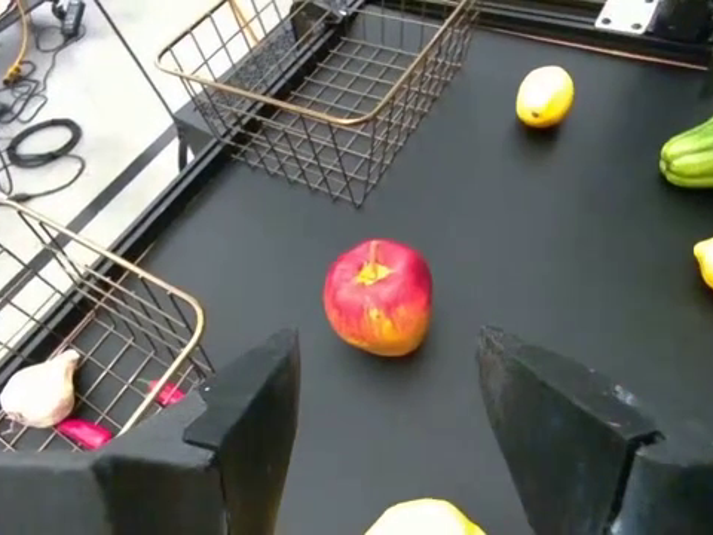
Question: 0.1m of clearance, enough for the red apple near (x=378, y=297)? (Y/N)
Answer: Y

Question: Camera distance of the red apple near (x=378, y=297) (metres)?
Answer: The camera is separated from the red apple near (x=378, y=297) by 0.306m.

